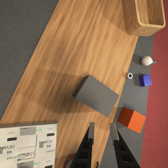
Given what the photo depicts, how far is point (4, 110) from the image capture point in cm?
22.5

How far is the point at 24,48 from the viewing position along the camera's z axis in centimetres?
23.8

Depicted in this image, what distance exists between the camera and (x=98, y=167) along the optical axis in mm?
266

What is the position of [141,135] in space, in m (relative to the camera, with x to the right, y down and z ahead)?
(0.213, 0.189, 0.309)

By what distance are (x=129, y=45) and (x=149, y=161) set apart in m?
1.539

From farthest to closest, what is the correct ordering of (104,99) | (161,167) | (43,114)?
(161,167), (43,114), (104,99)

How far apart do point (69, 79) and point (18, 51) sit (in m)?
0.134

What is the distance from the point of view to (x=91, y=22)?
0.904ft

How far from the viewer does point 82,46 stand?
267 millimetres

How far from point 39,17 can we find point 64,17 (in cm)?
6.1

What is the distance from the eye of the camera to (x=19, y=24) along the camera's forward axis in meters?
0.237

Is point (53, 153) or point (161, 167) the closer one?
point (53, 153)

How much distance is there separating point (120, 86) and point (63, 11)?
0.273 meters

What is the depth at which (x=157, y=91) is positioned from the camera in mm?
1156

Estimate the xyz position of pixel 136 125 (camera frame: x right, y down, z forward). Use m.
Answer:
(0.152, 0.119, 0.245)

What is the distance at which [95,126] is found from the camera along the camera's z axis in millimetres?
268

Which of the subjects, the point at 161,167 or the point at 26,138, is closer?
the point at 26,138

